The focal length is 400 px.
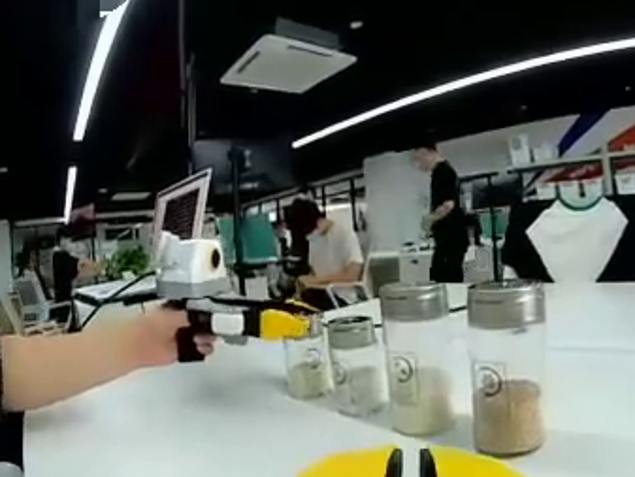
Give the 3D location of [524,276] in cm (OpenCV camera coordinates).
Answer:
(61.5, 10.9, 107.3)

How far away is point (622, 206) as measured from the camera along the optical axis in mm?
895

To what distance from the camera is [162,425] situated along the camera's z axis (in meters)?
0.36

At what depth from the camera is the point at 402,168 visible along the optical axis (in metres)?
5.51

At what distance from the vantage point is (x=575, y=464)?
0.619 ft

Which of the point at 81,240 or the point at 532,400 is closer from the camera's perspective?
the point at 532,400

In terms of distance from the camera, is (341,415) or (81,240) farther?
(81,240)

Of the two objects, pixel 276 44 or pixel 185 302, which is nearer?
pixel 185 302

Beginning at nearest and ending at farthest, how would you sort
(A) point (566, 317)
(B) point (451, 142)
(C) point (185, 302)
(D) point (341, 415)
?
1. (D) point (341, 415)
2. (C) point (185, 302)
3. (A) point (566, 317)
4. (B) point (451, 142)

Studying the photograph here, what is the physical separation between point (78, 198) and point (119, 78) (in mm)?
2924

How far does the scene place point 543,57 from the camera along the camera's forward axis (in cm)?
303.2

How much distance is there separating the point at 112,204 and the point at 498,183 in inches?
211.67

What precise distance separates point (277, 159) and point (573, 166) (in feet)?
13.14

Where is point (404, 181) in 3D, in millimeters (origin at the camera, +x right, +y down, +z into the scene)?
(1197, -803, 5473)

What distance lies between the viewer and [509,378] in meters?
0.23

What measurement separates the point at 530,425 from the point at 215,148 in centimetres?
223.4

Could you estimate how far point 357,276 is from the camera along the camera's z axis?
2569 millimetres

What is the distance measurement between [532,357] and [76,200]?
6.71 m

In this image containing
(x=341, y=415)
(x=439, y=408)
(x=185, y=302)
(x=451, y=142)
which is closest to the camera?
(x=439, y=408)

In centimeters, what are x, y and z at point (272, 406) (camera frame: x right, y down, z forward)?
(-5.4, 17.5, 39.6)

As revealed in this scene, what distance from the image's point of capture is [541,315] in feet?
0.74

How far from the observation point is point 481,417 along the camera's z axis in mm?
240

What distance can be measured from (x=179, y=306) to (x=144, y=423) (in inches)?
5.40
